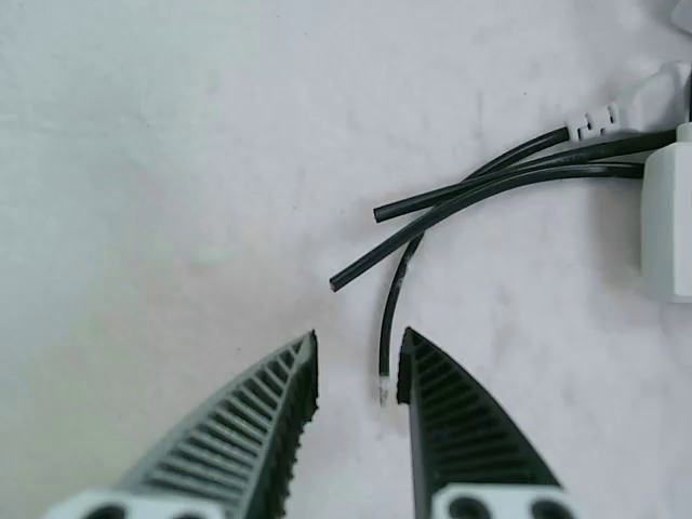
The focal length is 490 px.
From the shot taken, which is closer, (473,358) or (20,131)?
(473,358)

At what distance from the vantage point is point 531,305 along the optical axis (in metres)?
0.17

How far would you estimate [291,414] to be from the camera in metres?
0.10

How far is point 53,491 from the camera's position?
0.18m

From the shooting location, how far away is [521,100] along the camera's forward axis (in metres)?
0.17

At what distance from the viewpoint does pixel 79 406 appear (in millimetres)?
186

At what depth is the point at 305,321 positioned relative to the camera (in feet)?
0.58

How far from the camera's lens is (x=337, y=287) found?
162 millimetres

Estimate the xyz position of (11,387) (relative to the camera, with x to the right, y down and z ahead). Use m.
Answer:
(-0.132, 0.050, 0.192)

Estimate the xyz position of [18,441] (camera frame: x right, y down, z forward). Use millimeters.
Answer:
(-127, 70, 188)

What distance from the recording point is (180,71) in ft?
0.66

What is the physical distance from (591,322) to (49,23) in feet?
0.83

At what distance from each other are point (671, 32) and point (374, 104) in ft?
0.35

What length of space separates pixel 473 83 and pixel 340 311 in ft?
0.32

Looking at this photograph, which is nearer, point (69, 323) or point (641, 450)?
point (641, 450)

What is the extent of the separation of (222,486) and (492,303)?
4.44 inches

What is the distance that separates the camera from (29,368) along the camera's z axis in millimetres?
192

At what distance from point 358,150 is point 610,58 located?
0.307ft

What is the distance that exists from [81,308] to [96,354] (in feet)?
0.06

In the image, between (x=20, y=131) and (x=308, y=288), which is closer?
(x=308, y=288)

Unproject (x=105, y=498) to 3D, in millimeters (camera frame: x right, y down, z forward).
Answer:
(-39, 38, 78)
